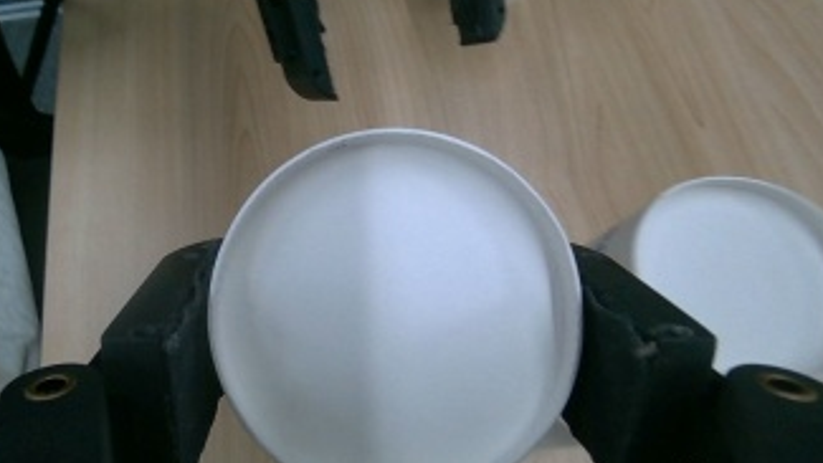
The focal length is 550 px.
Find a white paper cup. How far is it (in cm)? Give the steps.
Pixel: (398, 327)
Endpoints: (211, 317), (578, 317)
Apparent span = 578 - 211 = 367 px
Actual span: about 5.3 cm
Depth = focal length * actual span / apparent span = 550 * 5.3 / 367 = 7.9 cm
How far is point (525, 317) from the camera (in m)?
0.08
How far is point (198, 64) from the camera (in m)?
0.37
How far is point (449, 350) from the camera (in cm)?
8.1
